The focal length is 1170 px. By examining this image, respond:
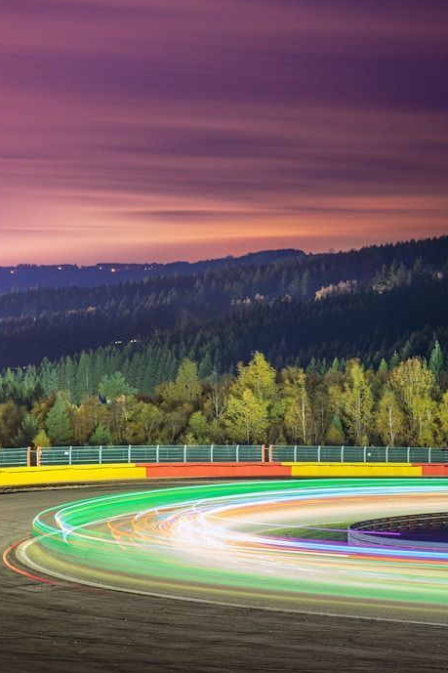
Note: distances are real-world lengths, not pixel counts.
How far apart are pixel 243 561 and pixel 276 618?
233 inches

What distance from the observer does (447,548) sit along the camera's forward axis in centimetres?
2103

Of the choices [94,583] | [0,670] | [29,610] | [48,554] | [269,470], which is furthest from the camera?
[269,470]

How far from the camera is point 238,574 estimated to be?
19653 mm

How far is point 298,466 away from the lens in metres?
50.4

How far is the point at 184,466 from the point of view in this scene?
157 ft

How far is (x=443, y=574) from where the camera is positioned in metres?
18.9

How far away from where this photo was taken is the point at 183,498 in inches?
1391

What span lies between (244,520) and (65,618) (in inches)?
555

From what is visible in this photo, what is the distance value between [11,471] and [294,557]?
22.7 metres

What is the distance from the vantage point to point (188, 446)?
53.1 m

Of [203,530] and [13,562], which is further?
[203,530]

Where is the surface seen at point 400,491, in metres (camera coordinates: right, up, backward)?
(5.93, -5.22, -39.03)

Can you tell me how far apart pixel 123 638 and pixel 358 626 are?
117 inches

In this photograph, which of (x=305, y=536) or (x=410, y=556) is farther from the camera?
(x=305, y=536)

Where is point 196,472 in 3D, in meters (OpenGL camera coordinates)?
(-1.13, -5.63, -48.39)

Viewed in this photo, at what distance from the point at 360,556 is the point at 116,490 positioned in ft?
61.5

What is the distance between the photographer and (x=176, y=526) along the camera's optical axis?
26858mm

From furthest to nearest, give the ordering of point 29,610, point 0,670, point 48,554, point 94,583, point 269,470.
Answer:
point 269,470 > point 48,554 > point 94,583 > point 29,610 > point 0,670

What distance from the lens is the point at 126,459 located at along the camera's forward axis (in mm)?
51659

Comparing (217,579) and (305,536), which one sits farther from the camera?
(305,536)

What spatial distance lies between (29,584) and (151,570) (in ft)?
8.09

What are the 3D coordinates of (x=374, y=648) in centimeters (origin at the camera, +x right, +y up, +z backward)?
(171, -355, -1323)
